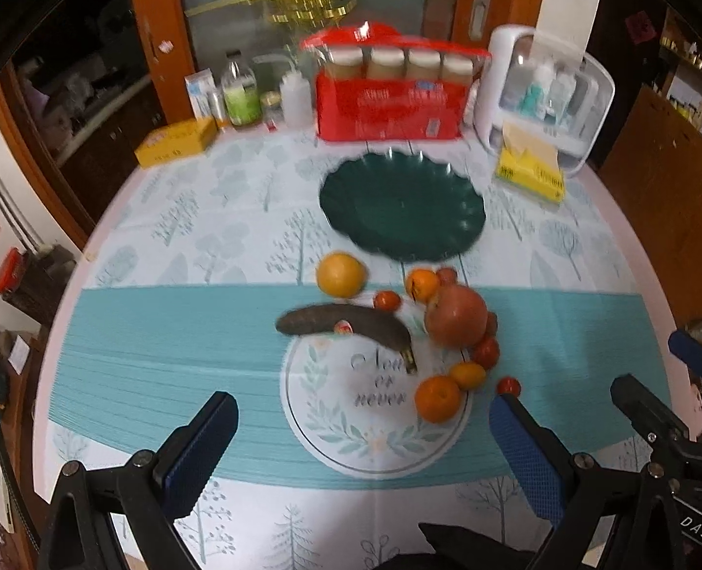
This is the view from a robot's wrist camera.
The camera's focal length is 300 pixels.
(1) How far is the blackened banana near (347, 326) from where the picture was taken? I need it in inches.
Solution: 12.0 inches
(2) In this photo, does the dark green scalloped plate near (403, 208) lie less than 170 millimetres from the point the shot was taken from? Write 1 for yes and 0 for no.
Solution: 0
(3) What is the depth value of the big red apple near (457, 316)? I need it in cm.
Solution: 27.5 centimetres
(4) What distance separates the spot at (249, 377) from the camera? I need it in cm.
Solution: 29.7 centimetres
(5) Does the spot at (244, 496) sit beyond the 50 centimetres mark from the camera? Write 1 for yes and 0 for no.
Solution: 0
